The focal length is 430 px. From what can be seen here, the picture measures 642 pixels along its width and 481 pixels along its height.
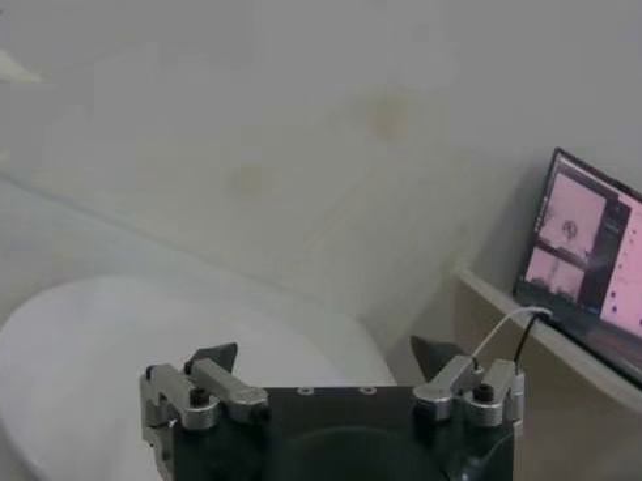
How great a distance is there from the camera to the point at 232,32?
606mm

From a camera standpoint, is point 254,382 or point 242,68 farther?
point 242,68

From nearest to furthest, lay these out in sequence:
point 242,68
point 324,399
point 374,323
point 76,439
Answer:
1. point 324,399
2. point 76,439
3. point 242,68
4. point 374,323

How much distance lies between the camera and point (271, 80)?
2.068 ft

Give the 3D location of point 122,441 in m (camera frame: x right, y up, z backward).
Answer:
(-0.130, -0.131, -0.272)

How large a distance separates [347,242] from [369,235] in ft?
0.13

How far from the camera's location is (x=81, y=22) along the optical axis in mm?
569

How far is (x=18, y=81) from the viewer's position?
27.9 cm

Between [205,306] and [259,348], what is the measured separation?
79 mm

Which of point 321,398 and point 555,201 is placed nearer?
point 321,398

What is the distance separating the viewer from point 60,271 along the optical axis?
0.44 meters

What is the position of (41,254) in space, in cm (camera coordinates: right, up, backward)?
(-30.4, -1.5, -45.5)

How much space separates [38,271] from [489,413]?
0.44m

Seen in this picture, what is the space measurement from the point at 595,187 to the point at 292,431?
2.556ft

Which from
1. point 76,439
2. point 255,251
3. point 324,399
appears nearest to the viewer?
point 324,399

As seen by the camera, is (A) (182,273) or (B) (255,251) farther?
(B) (255,251)

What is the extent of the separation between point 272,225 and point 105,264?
261 millimetres

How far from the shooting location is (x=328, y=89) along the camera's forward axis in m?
0.65

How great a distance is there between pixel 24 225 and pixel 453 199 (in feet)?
2.04

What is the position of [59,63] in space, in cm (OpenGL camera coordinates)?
(-35.6, 24.1, -57.3)

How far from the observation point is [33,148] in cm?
58.8

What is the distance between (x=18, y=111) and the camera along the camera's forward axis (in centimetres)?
57.4

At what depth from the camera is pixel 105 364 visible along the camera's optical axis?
333mm
